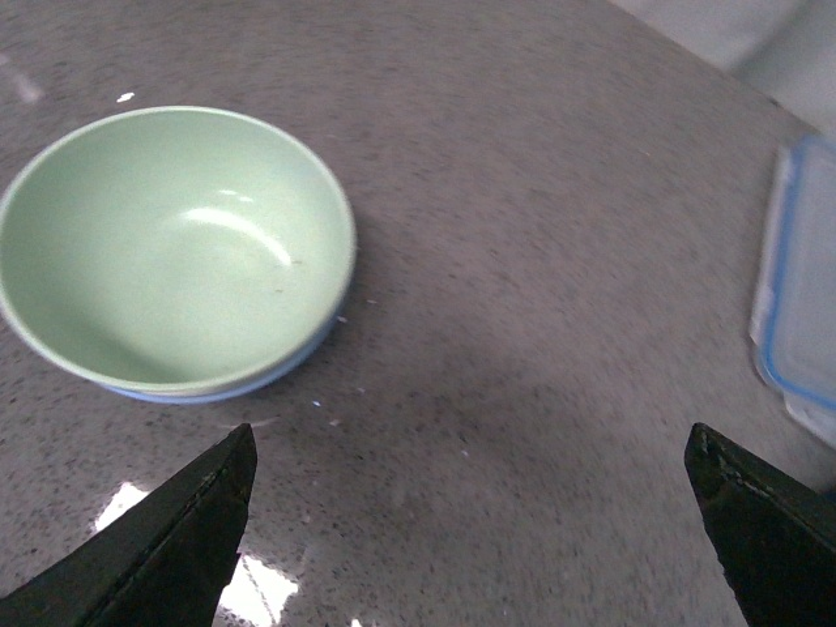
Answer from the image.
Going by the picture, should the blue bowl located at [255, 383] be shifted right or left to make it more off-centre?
left
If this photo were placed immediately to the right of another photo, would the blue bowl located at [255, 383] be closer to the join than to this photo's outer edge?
yes
